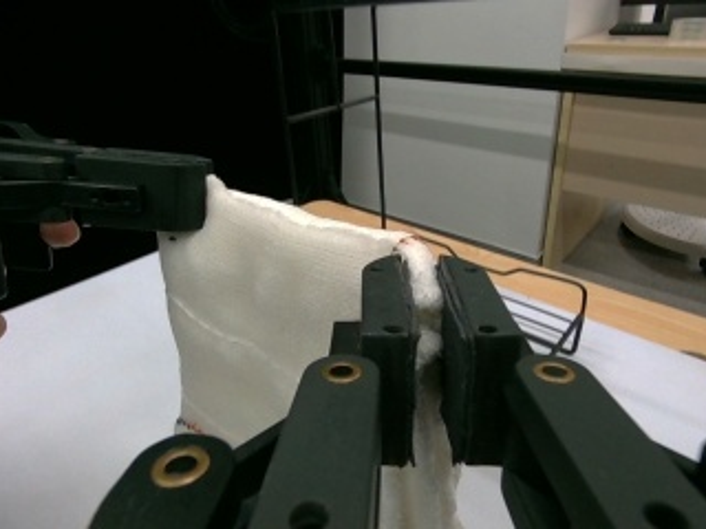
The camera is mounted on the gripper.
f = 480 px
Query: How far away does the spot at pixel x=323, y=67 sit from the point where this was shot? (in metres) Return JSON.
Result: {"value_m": 1.526}
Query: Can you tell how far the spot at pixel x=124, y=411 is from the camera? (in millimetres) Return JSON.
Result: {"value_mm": 372}
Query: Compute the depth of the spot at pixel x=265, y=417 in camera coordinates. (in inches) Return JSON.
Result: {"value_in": 6.8}
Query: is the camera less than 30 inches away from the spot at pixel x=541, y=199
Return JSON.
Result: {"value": false}
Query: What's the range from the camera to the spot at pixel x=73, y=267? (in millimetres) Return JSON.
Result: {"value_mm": 1517}
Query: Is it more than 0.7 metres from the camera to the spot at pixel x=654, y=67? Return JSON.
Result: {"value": true}
